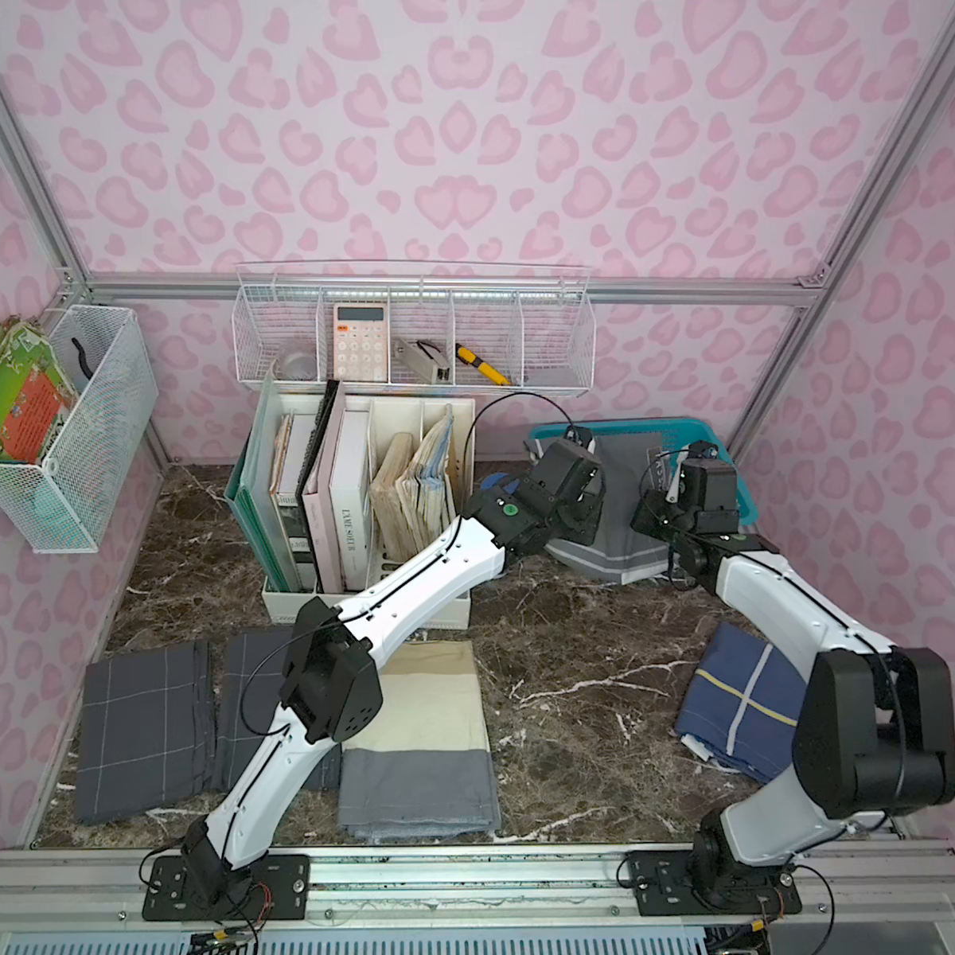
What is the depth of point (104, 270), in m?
0.960
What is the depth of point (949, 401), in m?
0.773
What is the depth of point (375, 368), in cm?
97.2
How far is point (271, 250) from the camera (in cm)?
94.3
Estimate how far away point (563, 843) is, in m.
0.784
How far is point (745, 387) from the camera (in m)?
1.148
